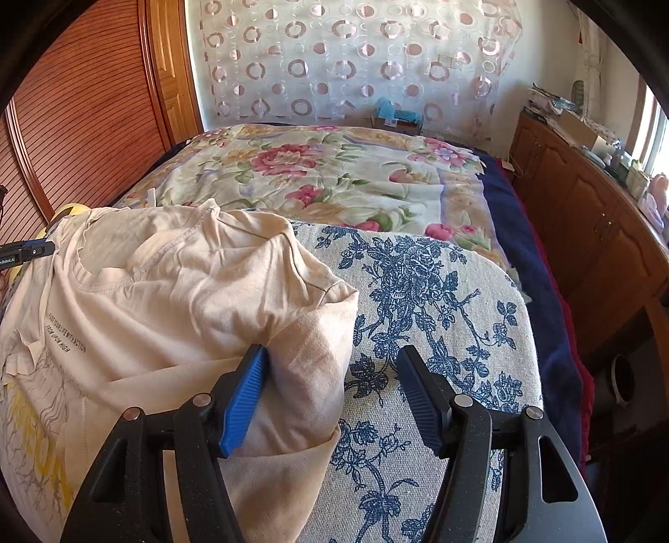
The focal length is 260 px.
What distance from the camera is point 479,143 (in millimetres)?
1395

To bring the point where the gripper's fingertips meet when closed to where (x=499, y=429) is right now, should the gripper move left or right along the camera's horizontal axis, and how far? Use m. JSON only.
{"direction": "right", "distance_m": 0.054}

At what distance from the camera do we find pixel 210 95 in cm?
144.8

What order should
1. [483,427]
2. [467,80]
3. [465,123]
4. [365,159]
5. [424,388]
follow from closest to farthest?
[483,427], [424,388], [365,159], [467,80], [465,123]

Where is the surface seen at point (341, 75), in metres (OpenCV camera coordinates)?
(0.065, -1.366, 1.286)

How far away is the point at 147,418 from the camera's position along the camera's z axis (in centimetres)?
6.5

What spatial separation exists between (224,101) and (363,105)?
1.05m

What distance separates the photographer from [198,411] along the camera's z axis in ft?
0.23

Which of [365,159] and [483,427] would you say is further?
[365,159]

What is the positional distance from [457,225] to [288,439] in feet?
2.37

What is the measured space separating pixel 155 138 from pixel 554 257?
1.99 m

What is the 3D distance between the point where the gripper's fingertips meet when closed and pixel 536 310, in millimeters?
638

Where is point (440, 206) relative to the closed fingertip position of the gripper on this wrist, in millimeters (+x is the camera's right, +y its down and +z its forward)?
(329, -279, 595)

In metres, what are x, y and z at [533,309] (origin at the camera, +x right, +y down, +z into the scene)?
(0.505, 0.057, 0.512)

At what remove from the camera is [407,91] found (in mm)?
1289

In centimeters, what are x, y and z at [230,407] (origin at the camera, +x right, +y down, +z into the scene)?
(-3.3, 3.9, 7.4)

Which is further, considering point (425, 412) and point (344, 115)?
point (344, 115)

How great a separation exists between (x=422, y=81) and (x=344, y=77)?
50.3 cm

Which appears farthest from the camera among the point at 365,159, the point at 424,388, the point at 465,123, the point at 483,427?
the point at 465,123

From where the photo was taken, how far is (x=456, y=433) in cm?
6.5

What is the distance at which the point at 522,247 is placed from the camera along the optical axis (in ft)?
2.10

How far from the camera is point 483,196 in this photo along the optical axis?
784 millimetres

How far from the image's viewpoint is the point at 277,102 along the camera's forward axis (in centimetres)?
149.2

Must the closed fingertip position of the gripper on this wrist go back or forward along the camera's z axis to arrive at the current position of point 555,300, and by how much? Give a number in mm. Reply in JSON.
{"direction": "forward", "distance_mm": 392}

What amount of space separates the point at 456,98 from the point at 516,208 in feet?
3.34

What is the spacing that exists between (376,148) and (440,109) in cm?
86.9

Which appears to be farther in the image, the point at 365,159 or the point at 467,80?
the point at 467,80
